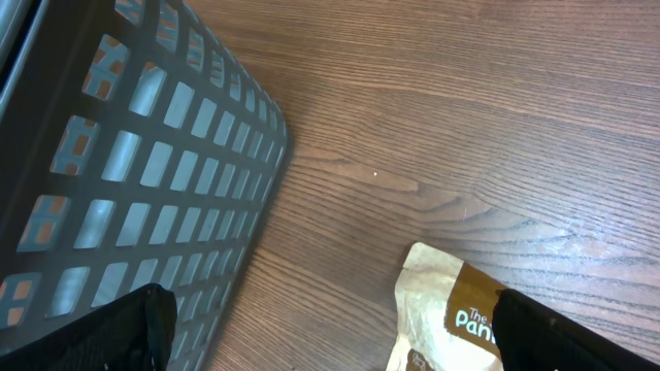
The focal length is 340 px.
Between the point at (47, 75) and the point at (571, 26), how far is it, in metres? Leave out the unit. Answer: 0.382
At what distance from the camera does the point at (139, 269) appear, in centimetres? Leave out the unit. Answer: 20.4
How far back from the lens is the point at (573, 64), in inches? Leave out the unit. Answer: 11.6
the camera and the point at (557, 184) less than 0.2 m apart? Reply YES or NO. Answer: NO
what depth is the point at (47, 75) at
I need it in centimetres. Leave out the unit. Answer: 12.6
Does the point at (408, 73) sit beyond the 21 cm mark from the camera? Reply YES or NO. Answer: YES
